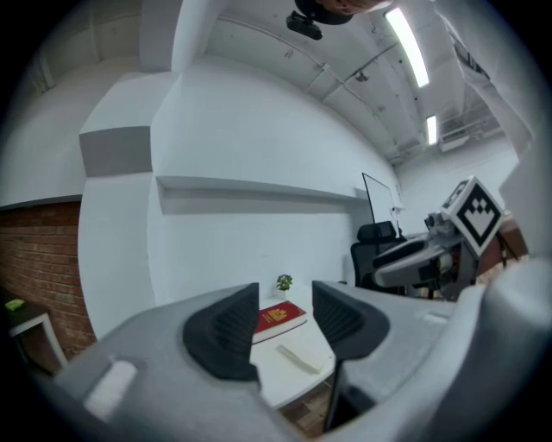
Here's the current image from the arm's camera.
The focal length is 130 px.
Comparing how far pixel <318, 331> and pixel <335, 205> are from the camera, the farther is pixel <335, 205>.
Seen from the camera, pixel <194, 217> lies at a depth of 0.630 m.
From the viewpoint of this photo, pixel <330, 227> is 1.156 m away.
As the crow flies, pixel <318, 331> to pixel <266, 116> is 1.310 m.
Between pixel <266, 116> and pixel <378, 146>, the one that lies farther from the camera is pixel <378, 146>.
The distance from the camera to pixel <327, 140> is 1.197 m.
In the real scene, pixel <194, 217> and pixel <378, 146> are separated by 3.700 m, point to point.
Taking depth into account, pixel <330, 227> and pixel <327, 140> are 0.907 m apart.
